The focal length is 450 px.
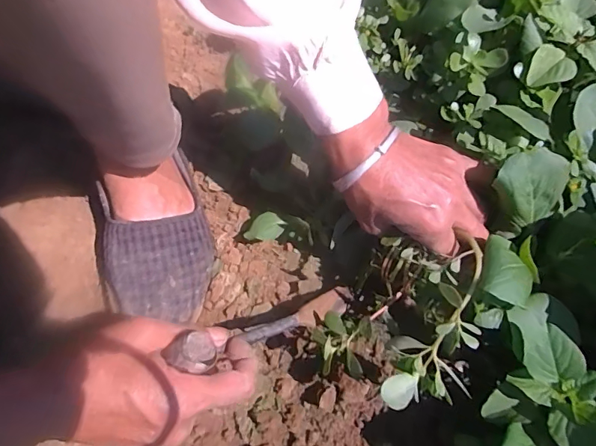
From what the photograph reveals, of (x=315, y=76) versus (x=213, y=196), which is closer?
(x=315, y=76)

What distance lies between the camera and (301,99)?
309 mm

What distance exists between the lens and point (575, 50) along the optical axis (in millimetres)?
362

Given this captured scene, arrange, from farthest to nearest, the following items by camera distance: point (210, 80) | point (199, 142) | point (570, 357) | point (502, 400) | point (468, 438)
point (210, 80) → point (199, 142) → point (468, 438) → point (502, 400) → point (570, 357)

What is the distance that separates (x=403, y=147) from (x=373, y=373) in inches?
7.56

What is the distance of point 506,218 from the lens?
1.140ft

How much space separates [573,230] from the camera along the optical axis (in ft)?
1.095

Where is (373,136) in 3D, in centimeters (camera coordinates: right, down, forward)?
(5.3, -6.1, 31.6)

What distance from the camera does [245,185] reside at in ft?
1.570

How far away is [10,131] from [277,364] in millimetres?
420

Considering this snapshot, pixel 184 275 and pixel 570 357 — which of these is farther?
pixel 184 275

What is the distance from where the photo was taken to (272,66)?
29.2cm

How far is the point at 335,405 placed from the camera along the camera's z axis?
1.242 feet

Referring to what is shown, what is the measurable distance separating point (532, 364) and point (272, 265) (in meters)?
0.237

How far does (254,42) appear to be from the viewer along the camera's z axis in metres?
0.277

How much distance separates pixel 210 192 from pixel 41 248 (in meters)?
0.186

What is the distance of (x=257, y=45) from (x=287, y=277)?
0.229 meters

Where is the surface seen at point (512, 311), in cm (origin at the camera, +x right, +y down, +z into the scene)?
(14.9, 6.2, 31.4)

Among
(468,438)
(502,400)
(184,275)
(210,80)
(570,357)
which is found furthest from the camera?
(210,80)

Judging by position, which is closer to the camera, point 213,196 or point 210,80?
point 213,196

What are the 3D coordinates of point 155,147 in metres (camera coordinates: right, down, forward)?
(-0.106, -0.056, 0.334)

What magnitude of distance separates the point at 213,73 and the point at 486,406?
0.459 m

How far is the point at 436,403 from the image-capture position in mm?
369
